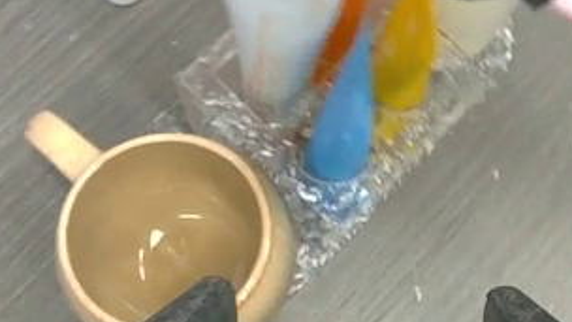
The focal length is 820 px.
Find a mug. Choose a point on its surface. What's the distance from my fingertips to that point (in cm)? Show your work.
Where the fingertips would meet: pixel (356, 295), depth ≈ 14.9 cm
Mug: pixel (174, 215), depth ≈ 40.3 cm
Ahead = object depth - fingertip depth = 40.3 - 14.9 = 25.4 cm
Right of the fingertips ≈ -9.5 cm
Down from the fingertips ≈ -0.9 cm
Straight-line distance = √(ahead² + right² + down²) = √(25.4² + (-9.5)² + (-0.9)²) = 27.1 cm
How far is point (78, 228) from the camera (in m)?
0.336
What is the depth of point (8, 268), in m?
0.407
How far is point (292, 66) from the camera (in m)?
0.323
